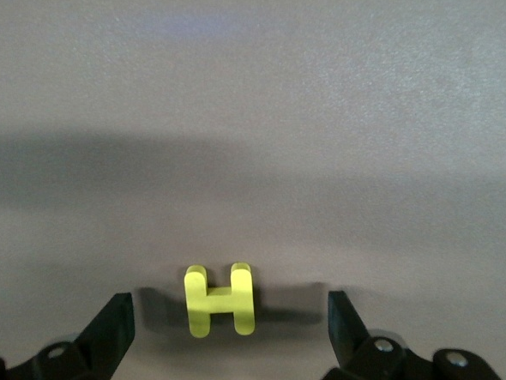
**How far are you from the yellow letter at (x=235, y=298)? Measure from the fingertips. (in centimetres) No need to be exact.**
My estimate: 2 cm.

